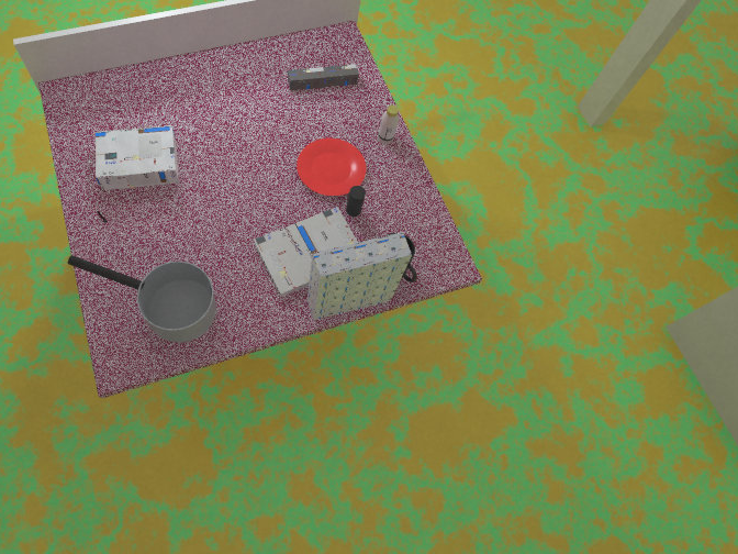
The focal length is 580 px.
est. distance the box at <136, 157> to the point at <399, 268>:
0.7 meters
est. distance the bottle at <388, 125> to the book at <299, 245>:
0.4 meters
est. distance the point at <203, 333> to the point at <211, 34>:
0.9 meters
est. distance the point at <118, 179> to the point at <57, 420>:
0.9 meters
est. distance the point at <209, 318> to the point at <56, 88>:
0.9 meters
